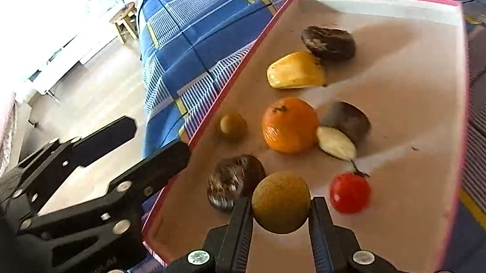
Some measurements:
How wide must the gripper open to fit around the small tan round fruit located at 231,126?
0.023 m
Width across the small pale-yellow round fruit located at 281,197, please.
0.024 m
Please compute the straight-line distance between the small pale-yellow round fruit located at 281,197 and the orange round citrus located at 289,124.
0.084 m
